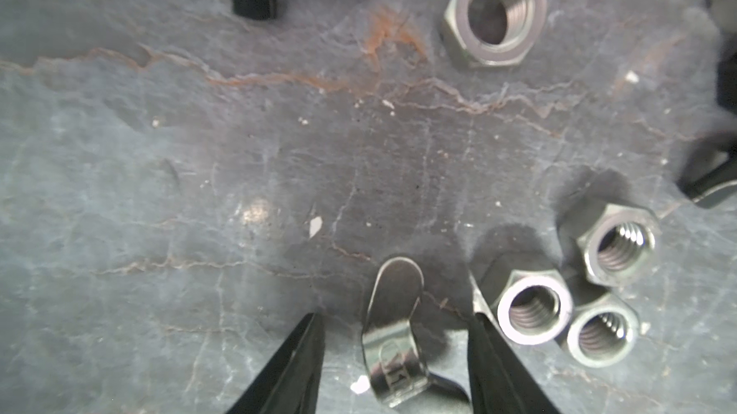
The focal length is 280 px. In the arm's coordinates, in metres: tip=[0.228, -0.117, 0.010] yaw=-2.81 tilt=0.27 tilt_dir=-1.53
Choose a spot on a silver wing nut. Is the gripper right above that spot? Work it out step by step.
Silver wing nut: pixel (398, 340)
Going straight down, the gripper lands at: (390, 330)
Gap right in the picture ~ 0.002 m
Gap up in the picture ~ 0.000 m
Picture right, in the arm's axes = (cos(yaw), sin(yaw)) = (cos(-2.81), sin(-2.81)) = (-0.946, -0.326)
Picture up, in the arm's axes = (-sin(yaw), cos(yaw)) = (0.326, -0.946)
Move = gap right * picture right + gap up * picture up = 0.002 * (-0.946, -0.326) + 0.000 * (0.326, -0.946) = (-0.002, -0.001) m
New position = tip + move = (0.228, -0.117) + (-0.002, -0.001) = (0.226, -0.118) m
Distance to move = sqrt((-0.002)**2 + (-0.001)**2) = 0.002 m
Lined up (within 0.02 m)? 0.002 < 0.02, so yes
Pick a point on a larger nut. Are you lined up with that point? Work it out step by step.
Larger nut: pixel (493, 11)
Going straight down, the gripper lands at: (390, 330)
Gap right in the picture ~ 0.029 m
Gap up in the picture ~ 0.095 m
Picture right, in the arm's axes = (cos(yaw), sin(yaw)) = (cos(-2.81), sin(-2.81)) = (-0.946, -0.326)
Picture up, in the arm's axes = (-sin(yaw), cos(yaw)) = (0.326, -0.946)
Move = gap right * picture right + gap up * picture up = 0.029 * (-0.946, -0.326) + 0.095 * (0.326, -0.946) = (0.004, -0.099) m
New position = tip + move = (0.228, -0.117) + (0.004, -0.099) = (0.232, -0.216) m
Distance to move = sqrt(0.004**2 + (-0.099)**2) = 0.099 m
Lined up (within 0.02 m)? 0.099 >= 0.02, so no
